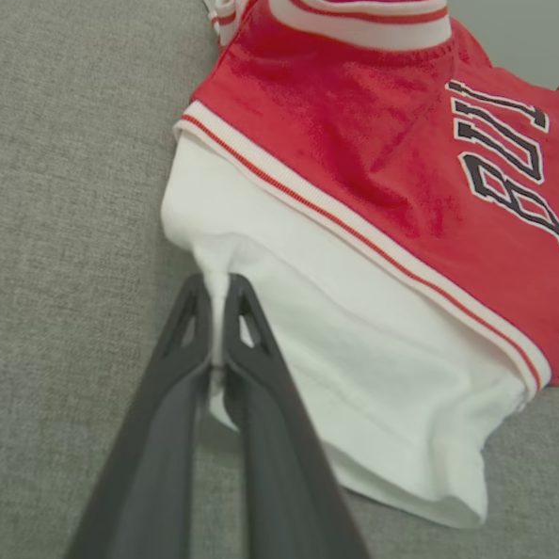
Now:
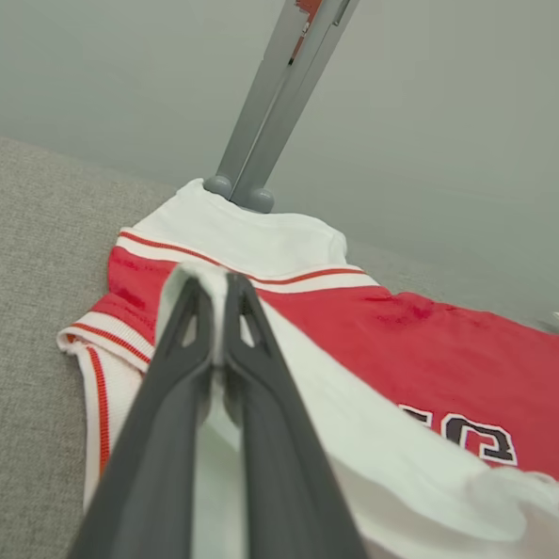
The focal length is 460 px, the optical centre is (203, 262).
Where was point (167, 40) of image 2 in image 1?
out of view
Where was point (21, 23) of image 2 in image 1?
out of view
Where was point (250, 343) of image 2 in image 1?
on the gripper
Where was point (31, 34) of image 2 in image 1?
out of view
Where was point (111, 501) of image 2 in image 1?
on the gripper
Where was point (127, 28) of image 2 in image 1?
out of view
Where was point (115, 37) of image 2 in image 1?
out of view
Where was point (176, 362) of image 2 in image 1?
on the gripper
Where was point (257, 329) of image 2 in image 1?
on the gripper
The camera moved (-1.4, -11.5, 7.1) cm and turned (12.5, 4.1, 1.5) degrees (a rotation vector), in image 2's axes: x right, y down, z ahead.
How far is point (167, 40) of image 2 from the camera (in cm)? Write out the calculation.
In image 1: out of view, so can't triangulate
Depth by eye ~ 52.8 cm
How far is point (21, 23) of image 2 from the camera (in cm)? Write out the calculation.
In image 1: out of view, so can't triangulate
Depth by eye ~ 51.3 cm
